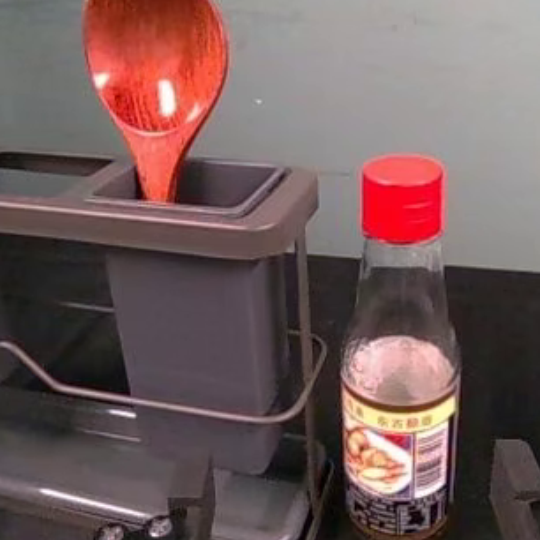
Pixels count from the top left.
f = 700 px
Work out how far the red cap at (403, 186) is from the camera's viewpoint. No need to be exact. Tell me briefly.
The depth is 23 cm.
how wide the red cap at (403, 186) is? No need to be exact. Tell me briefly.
The red cap at (403, 186): about 3 cm.
